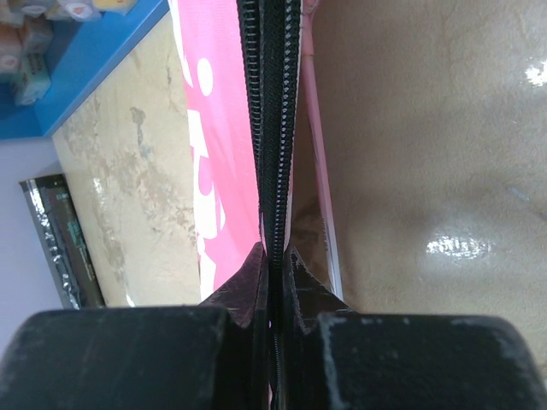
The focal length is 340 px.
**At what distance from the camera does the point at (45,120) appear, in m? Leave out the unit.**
0.561

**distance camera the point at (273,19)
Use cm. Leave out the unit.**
7.4

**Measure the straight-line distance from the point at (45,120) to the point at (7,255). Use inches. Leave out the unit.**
9.8

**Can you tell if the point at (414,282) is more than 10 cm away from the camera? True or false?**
true

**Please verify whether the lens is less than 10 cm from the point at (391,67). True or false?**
false

